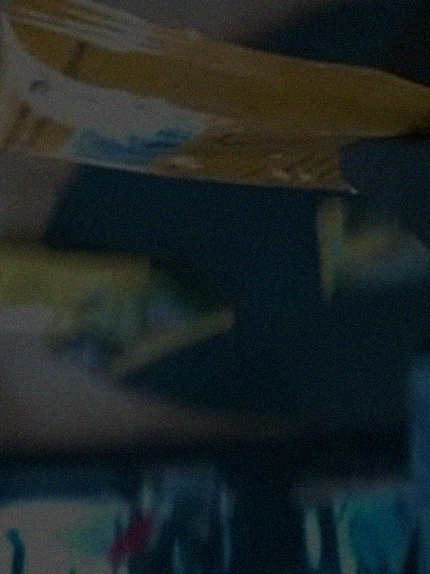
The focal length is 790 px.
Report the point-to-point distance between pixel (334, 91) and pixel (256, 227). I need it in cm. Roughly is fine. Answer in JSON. {"value_cm": 26}
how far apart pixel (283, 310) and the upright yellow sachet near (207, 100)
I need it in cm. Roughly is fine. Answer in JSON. {"value_cm": 33}
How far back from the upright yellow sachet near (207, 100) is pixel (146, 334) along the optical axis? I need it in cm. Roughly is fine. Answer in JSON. {"value_cm": 33}
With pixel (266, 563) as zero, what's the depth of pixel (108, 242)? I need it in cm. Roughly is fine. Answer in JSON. {"value_cm": -19}
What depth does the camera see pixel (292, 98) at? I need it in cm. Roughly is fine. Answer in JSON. {"value_cm": 8}
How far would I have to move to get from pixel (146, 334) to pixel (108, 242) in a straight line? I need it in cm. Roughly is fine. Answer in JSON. {"value_cm": 8}
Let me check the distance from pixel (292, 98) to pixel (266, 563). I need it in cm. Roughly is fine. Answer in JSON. {"value_cm": 49}
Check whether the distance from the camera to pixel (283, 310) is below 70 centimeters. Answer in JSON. {"value": true}
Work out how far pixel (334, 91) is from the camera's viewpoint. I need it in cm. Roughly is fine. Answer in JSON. {"value_cm": 8}
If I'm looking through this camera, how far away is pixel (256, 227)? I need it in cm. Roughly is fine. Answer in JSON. {"value_cm": 34}
